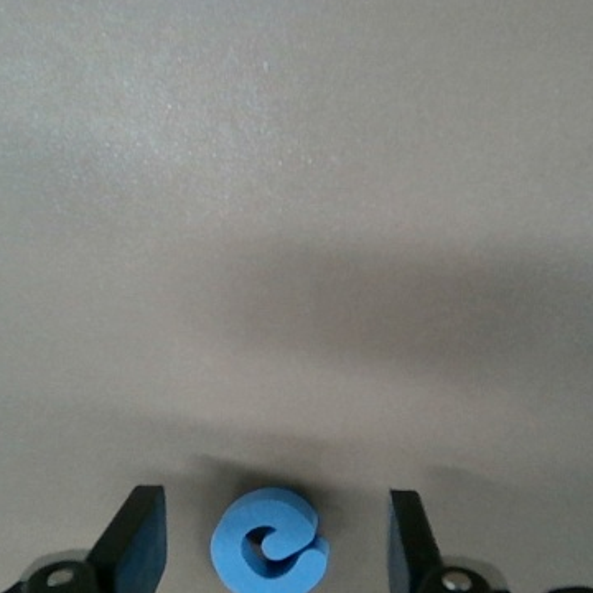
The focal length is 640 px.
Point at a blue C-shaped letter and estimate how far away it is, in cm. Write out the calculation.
Pixel: (267, 549)
Opposite edges: (217, 568), (315, 529)
Size in the image = √((315 - 217)² + (568 - 529)²) = 105 px
Actual size ≈ 3.0 cm
Distance = focal length · actual size / size in the image = 640 · 3.0 / 105 = 18.3 cm
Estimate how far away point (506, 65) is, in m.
0.164
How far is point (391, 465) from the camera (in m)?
0.181
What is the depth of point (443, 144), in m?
0.168
